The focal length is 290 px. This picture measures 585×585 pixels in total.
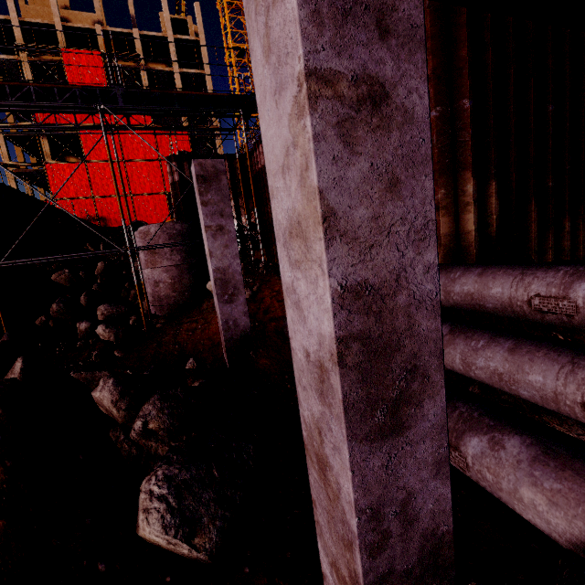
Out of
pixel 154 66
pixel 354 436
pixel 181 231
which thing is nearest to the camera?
pixel 354 436

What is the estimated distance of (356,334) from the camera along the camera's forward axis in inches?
50.4

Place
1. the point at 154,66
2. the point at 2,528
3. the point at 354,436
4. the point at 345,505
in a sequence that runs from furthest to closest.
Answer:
the point at 154,66
the point at 2,528
the point at 345,505
the point at 354,436

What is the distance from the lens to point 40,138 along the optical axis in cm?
3372

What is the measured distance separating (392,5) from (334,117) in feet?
1.77

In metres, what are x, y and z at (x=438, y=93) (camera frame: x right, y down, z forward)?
(2.32, -3.16, 4.64)

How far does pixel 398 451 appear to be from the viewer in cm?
143

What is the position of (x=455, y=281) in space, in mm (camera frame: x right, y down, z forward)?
(2277, -147, 4082)

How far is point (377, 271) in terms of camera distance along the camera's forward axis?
129 cm

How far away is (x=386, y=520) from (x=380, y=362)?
0.82 m

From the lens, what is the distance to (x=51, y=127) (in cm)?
894

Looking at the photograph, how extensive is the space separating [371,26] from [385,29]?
0.22 ft

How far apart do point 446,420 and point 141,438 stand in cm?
308

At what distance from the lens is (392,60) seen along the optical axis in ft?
3.99

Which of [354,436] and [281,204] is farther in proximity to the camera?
[281,204]

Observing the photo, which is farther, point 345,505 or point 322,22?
point 345,505

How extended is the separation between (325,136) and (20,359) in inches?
153

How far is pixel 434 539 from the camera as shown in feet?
5.20

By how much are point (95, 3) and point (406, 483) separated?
58.4 meters

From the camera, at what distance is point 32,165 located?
3303 centimetres

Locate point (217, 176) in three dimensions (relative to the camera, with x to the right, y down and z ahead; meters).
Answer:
(-1.48, -2.27, 5.73)

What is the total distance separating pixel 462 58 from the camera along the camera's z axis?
14.6 ft

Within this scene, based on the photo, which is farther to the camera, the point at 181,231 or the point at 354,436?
the point at 181,231
